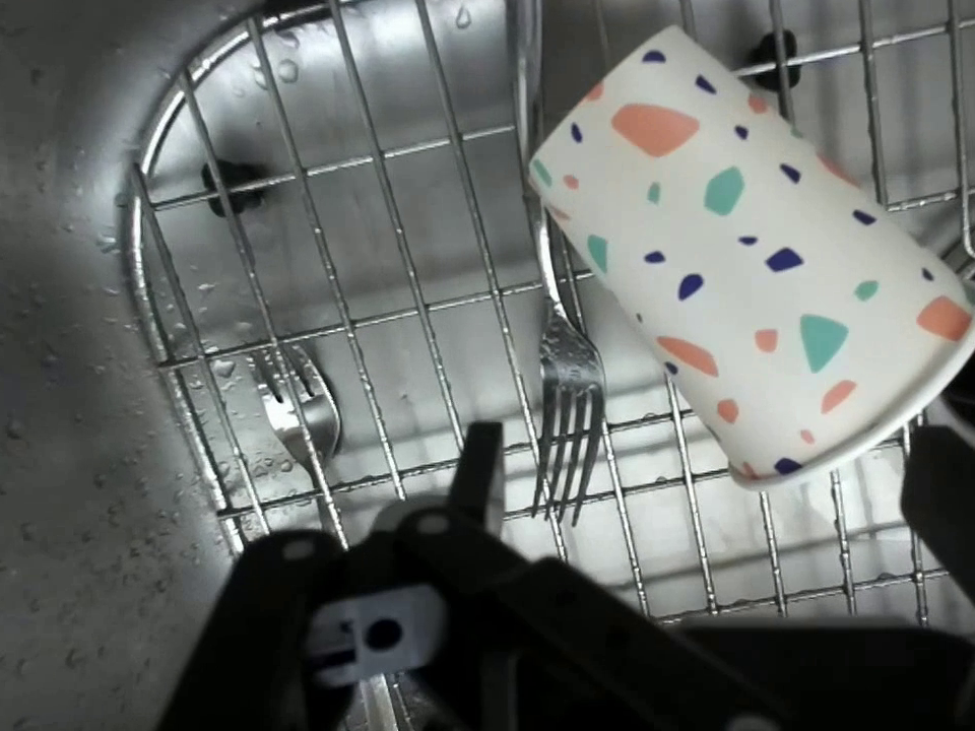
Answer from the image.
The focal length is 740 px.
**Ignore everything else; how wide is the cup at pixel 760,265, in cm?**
6.6 centimeters

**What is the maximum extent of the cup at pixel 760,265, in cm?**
11.2 centimeters

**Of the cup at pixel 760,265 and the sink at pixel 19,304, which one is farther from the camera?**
the sink

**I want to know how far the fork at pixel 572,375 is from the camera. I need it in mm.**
269 millimeters

